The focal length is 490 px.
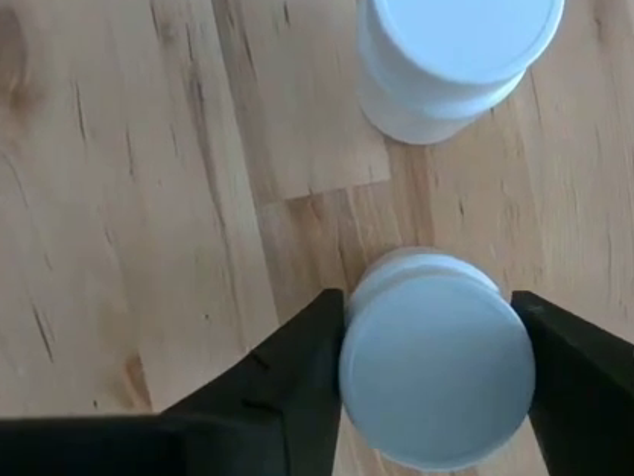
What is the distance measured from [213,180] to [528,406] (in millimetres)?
111

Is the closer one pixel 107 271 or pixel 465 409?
pixel 465 409

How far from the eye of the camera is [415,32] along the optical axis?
0.261ft

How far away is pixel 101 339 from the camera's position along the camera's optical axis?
0.522 feet

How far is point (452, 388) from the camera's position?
7.7cm

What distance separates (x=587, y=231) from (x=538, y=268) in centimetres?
2.0

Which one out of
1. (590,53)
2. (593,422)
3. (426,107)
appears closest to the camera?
(593,422)

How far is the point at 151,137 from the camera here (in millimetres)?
155

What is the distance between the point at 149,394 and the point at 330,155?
0.091 meters

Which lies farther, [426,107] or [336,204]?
[336,204]

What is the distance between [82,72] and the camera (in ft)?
0.510

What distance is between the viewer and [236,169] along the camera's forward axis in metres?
0.154

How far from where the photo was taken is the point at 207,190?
0.508 feet

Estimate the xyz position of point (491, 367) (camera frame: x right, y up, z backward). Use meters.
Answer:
(0.028, -0.021, -0.076)

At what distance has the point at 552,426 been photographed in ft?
0.261

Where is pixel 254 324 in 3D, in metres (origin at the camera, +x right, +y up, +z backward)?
(-0.018, -0.026, -0.156)

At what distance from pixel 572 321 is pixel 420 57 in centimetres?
5.3

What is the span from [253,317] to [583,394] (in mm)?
105

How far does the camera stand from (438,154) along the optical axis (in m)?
0.149

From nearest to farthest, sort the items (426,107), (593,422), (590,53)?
(593,422) → (426,107) → (590,53)

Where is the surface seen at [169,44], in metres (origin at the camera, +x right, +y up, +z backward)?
(-0.043, 0.058, -0.153)

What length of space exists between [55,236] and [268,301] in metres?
0.066

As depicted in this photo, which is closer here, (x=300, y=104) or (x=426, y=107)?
(x=426, y=107)
